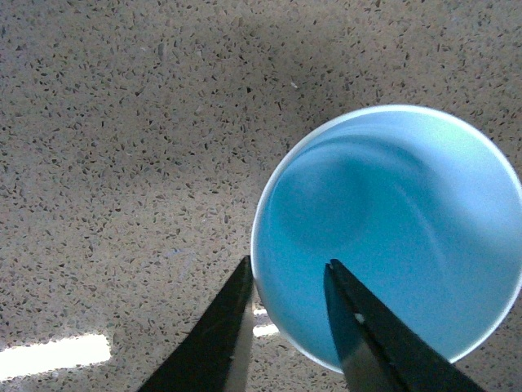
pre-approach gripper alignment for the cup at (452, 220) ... Right: 2.3 inches, up: 0.2 inches.
